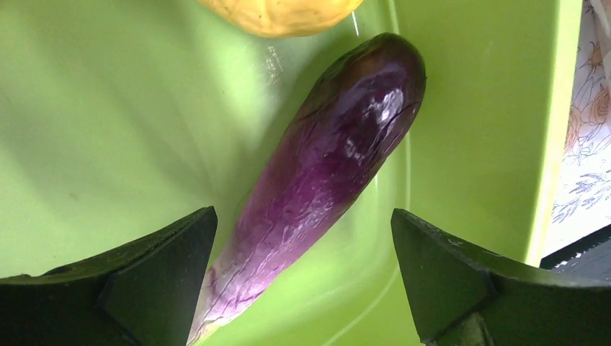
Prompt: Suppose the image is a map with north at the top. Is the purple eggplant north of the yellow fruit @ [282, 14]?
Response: No.

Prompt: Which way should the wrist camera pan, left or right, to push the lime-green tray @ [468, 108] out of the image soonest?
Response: Left.

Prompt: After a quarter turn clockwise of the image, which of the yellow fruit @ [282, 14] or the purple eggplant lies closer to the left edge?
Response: The purple eggplant.

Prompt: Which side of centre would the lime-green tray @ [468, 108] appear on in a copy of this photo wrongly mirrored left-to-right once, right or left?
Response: Left.

